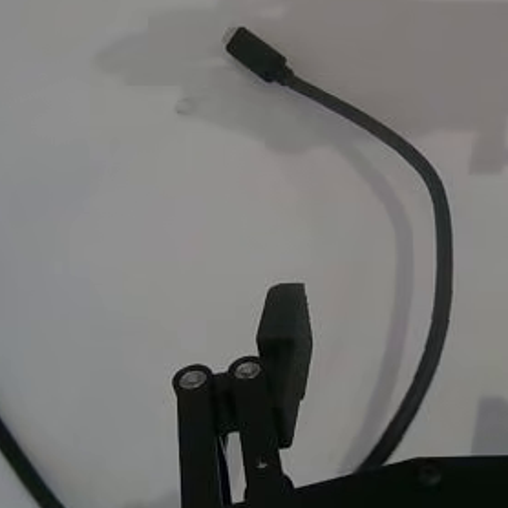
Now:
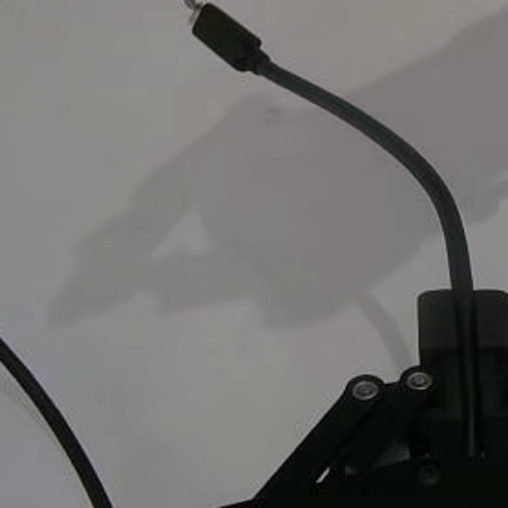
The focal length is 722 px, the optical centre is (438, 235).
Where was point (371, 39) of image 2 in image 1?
[327, 44]
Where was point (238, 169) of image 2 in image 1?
[159, 148]
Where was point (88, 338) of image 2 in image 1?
out of view
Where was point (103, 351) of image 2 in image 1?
out of view
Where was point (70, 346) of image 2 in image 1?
out of view
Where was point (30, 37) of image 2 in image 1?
out of view
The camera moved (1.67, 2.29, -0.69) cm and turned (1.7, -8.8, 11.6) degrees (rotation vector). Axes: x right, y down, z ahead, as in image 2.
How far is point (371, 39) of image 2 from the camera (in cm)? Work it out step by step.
In image 1: (327, 44)
Lens distortion: small
With the camera's turn undone = (327, 44) rotated by (-1.7, 8.8, -11.6) degrees = (405, 84)
Shift in y = 84 − 39 = 45 px
Pixels from centre = 84 − 235 = -151 px
Depth = (focal length × move down − pixels from centre × move ahead) / shift = (722 × 2.29 − (-151) × (-0.69)) / 45 = (1653.38 − 104.19) / 45 = 1549.19 / 45 = 34.4 cm
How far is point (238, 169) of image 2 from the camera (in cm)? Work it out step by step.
In image 1: (159, 148)
Lens distortion: small
With the camera's turn undone = (159, 148) rotated by (-1.7, 8.8, -11.6) degrees = (271, 217)
Shift in y = 217 − 169 = 48 px
Pixels from centre = 217 − 235 = -18 px
Depth = (focal length × move down − pixels from centre × move ahead) / shift = (722 × 2.29 − (-18) × (-0.69)) / 48 = (1653.38 − 12.42) / 48 = 1640.96 / 48 = 34.2 cm
